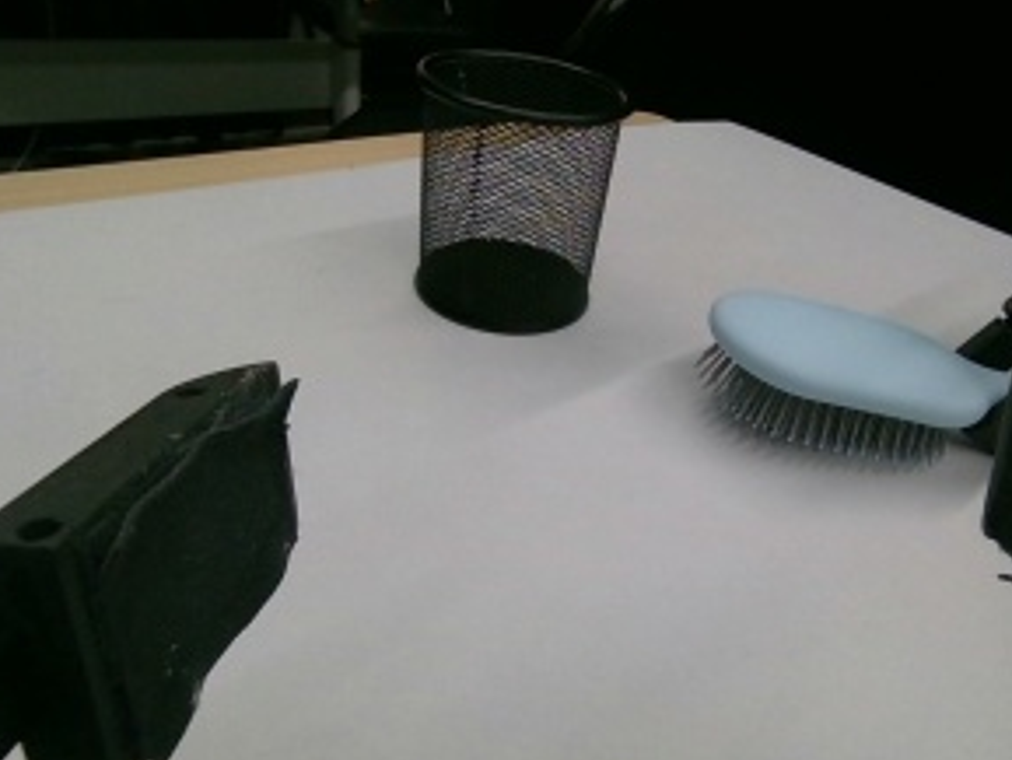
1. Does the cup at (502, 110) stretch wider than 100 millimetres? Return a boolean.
false
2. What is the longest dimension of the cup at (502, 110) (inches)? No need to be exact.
5 inches
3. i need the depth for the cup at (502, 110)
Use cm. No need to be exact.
28 centimetres
